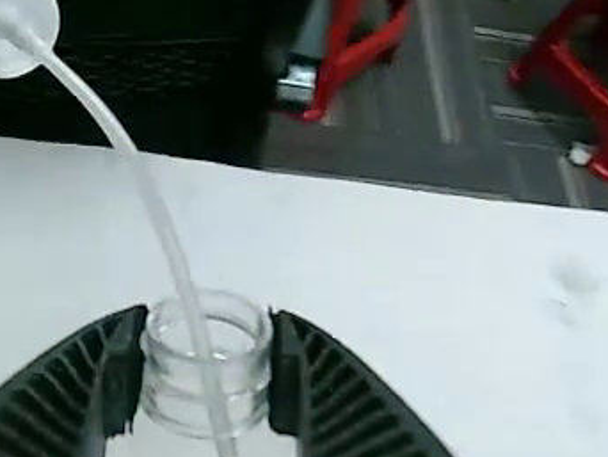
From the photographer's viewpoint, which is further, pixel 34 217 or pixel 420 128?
pixel 420 128

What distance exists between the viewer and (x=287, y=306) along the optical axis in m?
0.438

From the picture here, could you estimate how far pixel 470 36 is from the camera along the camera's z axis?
1.798 metres

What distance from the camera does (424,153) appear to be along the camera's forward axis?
155.8 centimetres

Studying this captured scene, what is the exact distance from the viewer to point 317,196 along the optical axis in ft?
1.600

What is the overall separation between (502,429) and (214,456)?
0.498 feet

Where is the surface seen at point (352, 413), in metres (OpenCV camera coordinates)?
(0.006, 0.025, 0.109)

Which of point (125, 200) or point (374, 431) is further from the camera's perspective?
point (125, 200)

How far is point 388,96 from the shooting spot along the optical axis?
1.623 metres

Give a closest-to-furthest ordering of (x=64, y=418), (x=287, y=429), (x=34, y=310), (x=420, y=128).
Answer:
(x=64, y=418) < (x=287, y=429) < (x=34, y=310) < (x=420, y=128)

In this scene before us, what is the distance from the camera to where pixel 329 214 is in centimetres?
48.2

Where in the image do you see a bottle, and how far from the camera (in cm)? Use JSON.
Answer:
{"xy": [207, 384], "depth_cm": 13.3}

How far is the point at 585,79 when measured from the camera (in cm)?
165.7

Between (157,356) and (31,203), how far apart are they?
1.105 ft

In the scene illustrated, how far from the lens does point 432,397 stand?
1.404ft

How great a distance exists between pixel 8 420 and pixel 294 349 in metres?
0.046

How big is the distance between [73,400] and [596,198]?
161.2 cm

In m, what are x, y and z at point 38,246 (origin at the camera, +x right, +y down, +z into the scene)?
(-0.144, 0.010, 0.426)
